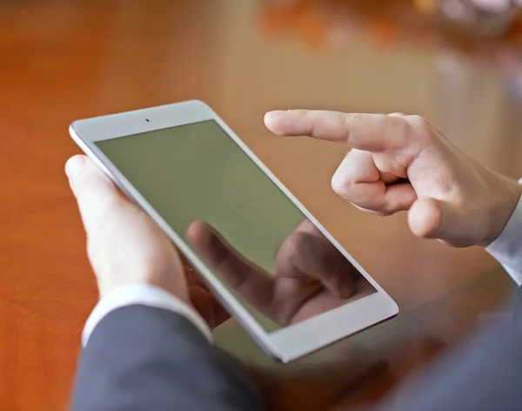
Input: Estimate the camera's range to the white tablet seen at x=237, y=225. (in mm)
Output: Roughly 689mm.
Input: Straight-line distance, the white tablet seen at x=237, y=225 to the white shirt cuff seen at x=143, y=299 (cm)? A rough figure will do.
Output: Roughly 13cm.
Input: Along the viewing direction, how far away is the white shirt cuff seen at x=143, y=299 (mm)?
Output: The camera is 579mm from the white shirt cuff seen at x=143, y=299.
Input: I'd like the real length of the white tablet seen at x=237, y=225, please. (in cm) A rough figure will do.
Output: I'd guess 21cm.
